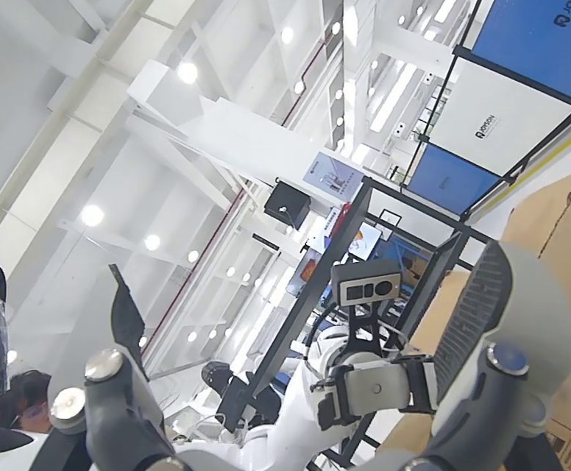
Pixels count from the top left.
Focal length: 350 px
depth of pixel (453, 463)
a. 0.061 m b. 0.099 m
a
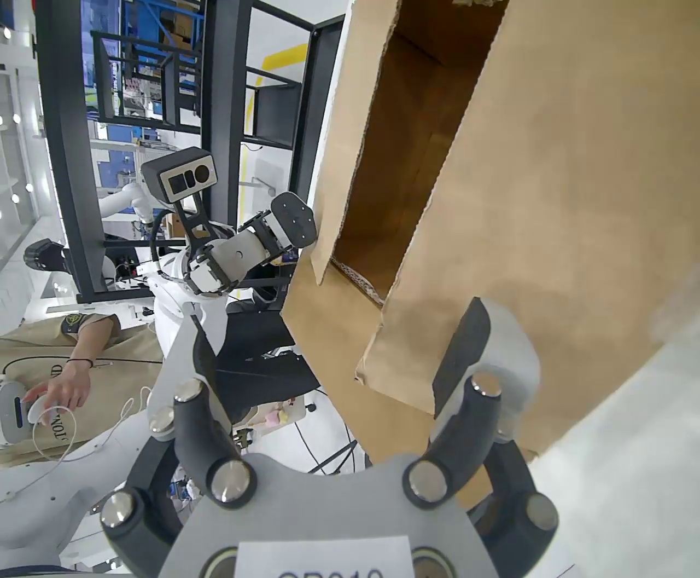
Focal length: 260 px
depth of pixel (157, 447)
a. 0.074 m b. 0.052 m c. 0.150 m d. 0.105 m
a
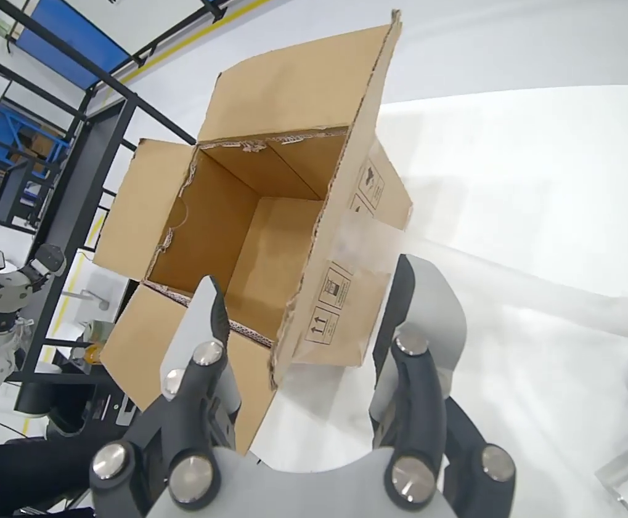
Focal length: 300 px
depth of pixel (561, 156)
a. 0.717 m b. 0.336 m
b
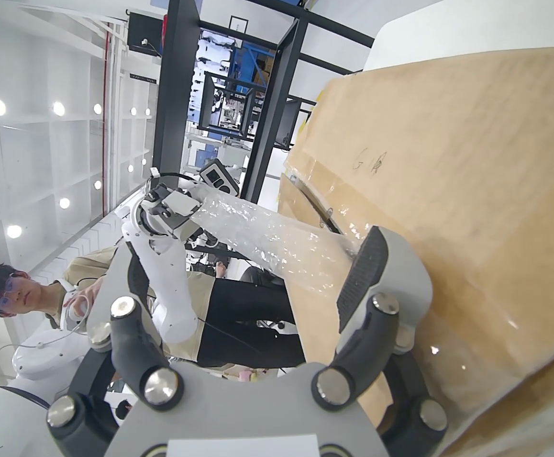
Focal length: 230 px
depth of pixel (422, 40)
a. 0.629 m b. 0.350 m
b
